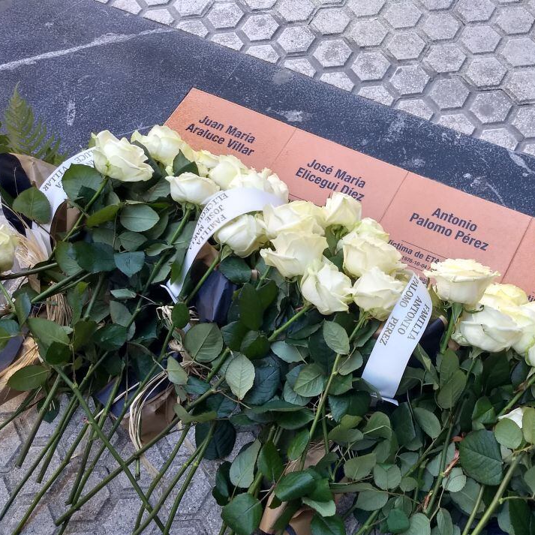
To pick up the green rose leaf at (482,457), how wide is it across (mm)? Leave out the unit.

38

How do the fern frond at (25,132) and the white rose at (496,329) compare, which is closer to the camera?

white rose

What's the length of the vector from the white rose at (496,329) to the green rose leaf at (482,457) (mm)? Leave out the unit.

118

